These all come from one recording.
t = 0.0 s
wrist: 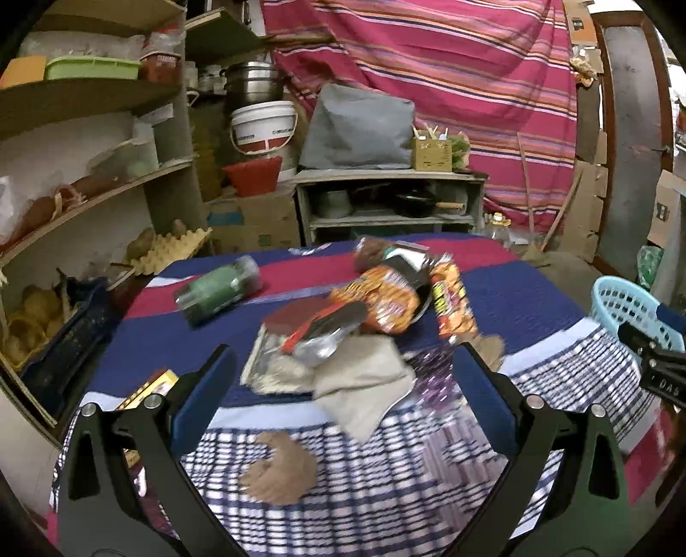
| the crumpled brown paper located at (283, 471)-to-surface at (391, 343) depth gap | 0.094 meters. |
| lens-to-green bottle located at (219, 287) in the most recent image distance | 0.338 meters. |
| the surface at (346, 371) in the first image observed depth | 0.211 meters. |
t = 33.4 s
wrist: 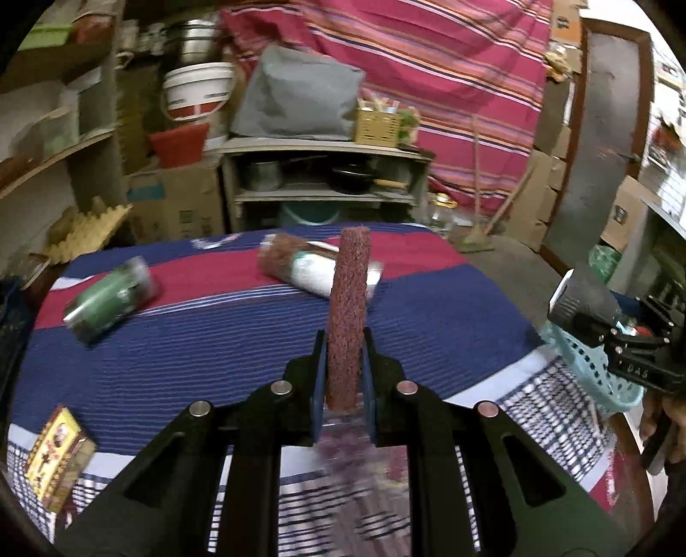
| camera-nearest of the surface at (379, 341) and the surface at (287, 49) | The surface at (379, 341). |
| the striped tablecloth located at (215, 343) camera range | 0.244 meters. |
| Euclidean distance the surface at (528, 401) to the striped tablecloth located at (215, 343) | 0.333 meters. |
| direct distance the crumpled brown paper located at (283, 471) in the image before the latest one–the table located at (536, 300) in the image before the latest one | 0.371 meters. |
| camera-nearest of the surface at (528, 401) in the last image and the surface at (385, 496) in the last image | The surface at (385, 496) in the last image. |
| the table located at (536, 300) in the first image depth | 0.306 meters. |
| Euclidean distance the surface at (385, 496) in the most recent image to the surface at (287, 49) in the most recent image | 1.155 meters. |
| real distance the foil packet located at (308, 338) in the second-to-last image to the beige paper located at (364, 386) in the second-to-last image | 0.068 meters. |
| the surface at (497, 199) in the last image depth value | 1.484 meters. |
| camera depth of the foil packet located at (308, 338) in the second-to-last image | 0.189 meters. |
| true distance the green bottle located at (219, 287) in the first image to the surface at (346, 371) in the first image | 0.223 meters. |
